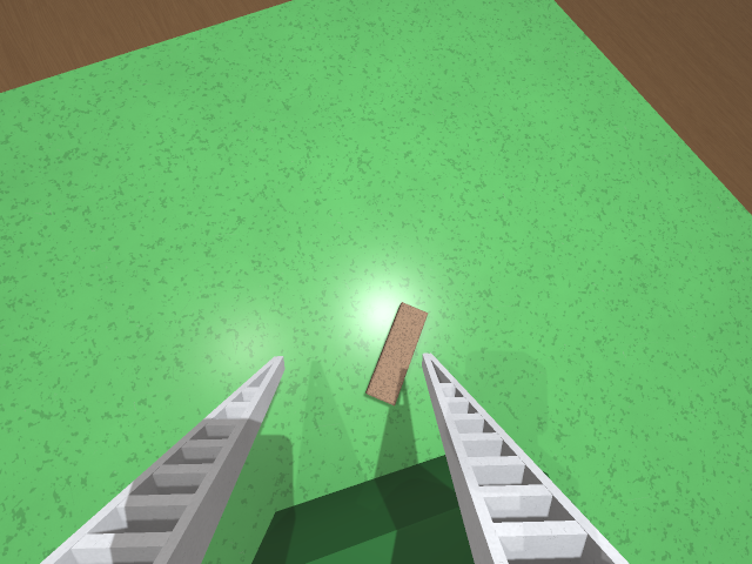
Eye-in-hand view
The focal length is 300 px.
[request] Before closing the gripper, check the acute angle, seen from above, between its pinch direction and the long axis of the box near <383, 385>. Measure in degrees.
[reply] Around 67 deg.
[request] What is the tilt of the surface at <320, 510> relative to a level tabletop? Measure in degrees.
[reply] Around 90 deg.
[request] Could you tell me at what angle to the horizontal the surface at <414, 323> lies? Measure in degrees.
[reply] Around 0 deg.
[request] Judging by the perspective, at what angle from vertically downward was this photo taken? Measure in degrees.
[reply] Around 16 deg.
